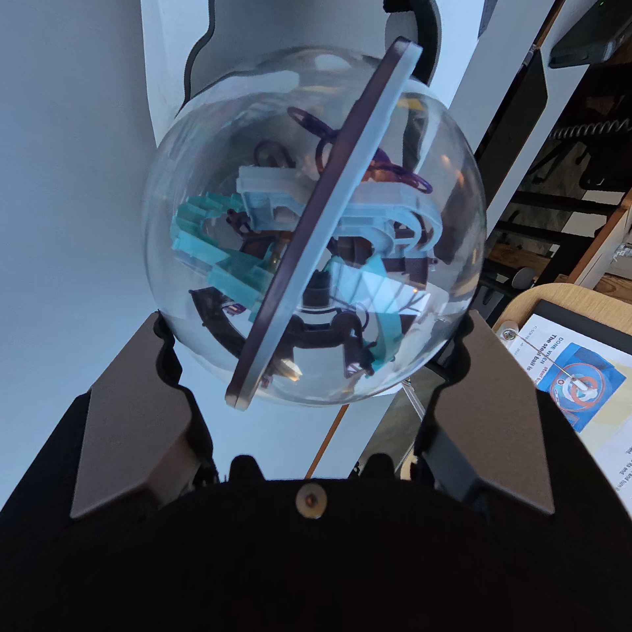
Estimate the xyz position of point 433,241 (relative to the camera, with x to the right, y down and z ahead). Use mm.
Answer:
(36, -23, 81)

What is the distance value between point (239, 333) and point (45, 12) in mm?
167

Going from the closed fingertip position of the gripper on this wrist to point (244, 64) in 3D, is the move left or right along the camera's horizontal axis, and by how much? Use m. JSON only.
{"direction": "left", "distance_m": 0.023}

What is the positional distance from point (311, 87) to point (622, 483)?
435 mm

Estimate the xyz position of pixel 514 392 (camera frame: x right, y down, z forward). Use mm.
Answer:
(57, 22, 77)

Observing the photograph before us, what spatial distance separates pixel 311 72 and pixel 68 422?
12.0 cm

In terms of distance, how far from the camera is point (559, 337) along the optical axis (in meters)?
0.28

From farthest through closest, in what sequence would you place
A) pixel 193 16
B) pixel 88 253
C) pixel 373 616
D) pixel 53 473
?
pixel 88 253 → pixel 193 16 → pixel 53 473 → pixel 373 616

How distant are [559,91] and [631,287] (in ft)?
7.43

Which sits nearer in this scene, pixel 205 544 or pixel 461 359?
pixel 205 544

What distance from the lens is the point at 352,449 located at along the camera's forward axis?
568 millimetres

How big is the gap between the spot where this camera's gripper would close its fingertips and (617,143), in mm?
2082

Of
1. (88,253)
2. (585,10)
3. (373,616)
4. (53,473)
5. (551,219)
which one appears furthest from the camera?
(551,219)

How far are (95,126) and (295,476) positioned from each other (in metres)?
0.51

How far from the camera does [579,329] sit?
0.911 ft

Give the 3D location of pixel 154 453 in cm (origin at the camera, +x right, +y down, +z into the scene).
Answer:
(-3.8, 3.2, 6.2)

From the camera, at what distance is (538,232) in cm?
155.6

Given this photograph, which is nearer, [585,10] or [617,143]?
[585,10]

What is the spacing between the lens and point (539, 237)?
1.55 meters

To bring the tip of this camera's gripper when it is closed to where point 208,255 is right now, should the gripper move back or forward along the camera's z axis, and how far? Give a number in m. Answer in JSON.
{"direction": "back", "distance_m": 0.077}

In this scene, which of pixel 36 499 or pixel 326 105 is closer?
pixel 36 499

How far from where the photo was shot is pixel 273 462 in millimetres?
399

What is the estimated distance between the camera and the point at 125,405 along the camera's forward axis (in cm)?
7.3

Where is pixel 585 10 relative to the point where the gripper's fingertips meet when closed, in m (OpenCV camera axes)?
(0.339, -0.370, 0.179)

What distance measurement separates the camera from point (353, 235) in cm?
7.2

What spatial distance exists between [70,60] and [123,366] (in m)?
0.15

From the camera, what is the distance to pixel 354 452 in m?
0.58
